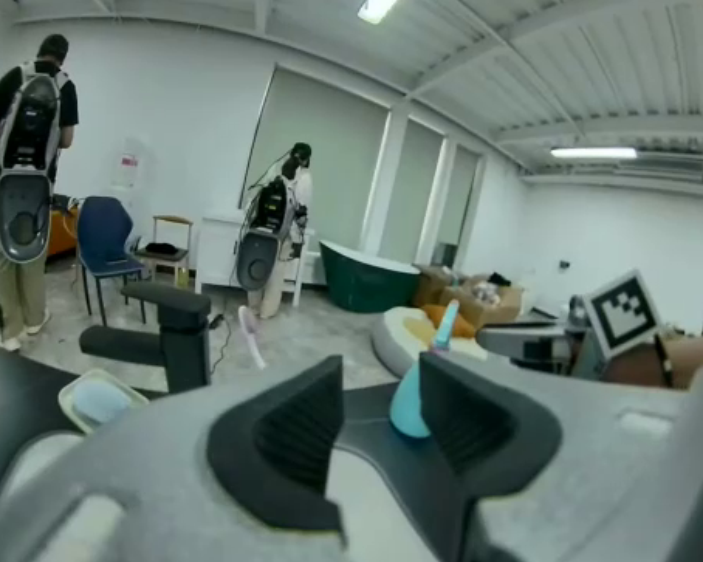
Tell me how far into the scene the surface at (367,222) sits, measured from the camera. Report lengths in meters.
2.891 meters
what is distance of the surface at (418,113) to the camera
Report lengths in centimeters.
256.9 centimeters
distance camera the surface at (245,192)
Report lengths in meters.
2.326 meters
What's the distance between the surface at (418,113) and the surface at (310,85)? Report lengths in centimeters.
148.7 centimeters
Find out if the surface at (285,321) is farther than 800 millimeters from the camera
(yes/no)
yes
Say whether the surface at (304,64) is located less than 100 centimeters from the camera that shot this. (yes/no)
no
